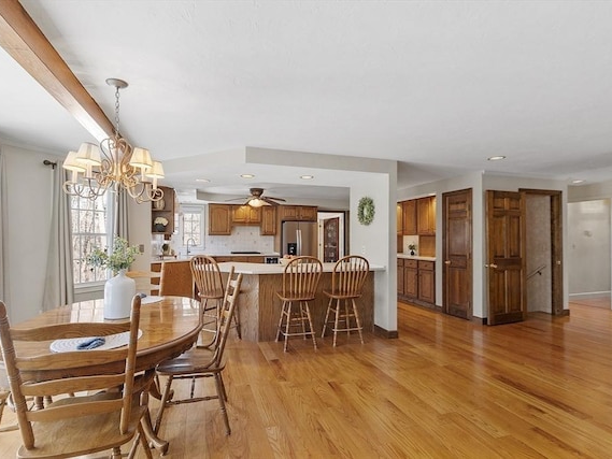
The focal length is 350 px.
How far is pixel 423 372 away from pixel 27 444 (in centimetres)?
297

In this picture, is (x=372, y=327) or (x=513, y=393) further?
(x=372, y=327)

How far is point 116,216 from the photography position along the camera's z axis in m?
4.53

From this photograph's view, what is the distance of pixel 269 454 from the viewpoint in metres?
2.01

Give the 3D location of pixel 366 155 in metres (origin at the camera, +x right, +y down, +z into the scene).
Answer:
(0.71, -0.88, 4.12)

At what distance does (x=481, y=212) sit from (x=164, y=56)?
483 cm

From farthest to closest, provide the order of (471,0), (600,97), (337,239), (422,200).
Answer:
(337,239) > (422,200) > (600,97) > (471,0)

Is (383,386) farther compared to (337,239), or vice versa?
(337,239)

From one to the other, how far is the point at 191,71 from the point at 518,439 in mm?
3031

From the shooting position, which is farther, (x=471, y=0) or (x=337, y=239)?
(x=337, y=239)

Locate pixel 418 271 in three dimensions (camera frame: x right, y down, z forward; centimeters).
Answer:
(209, 78, 651)

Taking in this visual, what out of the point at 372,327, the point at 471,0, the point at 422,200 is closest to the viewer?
the point at 471,0

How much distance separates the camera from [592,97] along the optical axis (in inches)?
98.2

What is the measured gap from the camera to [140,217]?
16.6 ft

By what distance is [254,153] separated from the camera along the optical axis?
3739mm

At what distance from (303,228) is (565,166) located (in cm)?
482

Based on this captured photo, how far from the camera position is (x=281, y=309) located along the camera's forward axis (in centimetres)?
430

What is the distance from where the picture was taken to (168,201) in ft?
18.6

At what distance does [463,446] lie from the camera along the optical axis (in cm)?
212

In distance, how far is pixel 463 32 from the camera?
1.69 metres

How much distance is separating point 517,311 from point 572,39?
4.60 metres

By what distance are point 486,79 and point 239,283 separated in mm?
2048

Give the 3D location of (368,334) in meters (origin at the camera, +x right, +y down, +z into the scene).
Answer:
(0.81, 1.37, 4.54)
